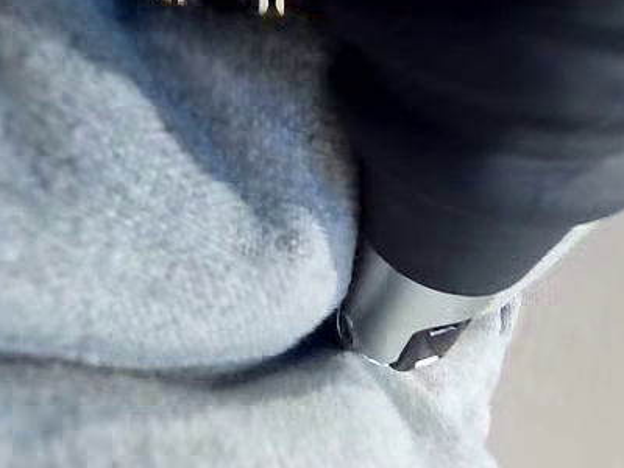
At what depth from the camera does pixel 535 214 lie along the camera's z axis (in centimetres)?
6.7

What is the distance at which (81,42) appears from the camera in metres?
0.066

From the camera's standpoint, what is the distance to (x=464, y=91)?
57 mm

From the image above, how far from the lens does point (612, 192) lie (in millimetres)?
66

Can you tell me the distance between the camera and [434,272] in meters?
0.069

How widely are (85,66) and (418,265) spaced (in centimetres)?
5.5

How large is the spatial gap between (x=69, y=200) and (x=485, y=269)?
0.197ft

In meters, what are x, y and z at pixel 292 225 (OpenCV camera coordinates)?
(-0.003, -0.001, 0.064)

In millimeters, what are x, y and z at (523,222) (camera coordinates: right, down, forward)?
(31, -2, 68)

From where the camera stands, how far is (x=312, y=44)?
63 mm

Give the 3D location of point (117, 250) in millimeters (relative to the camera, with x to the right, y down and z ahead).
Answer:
(-27, 2, 67)

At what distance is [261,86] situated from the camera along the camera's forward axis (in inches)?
2.48

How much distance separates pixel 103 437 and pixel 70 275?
23 millimetres

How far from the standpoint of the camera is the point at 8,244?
0.062 metres

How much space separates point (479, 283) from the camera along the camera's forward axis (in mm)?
70

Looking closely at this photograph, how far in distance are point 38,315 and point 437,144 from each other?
0.059 meters

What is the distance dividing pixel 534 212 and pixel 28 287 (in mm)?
70

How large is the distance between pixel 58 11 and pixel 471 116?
0.059 m
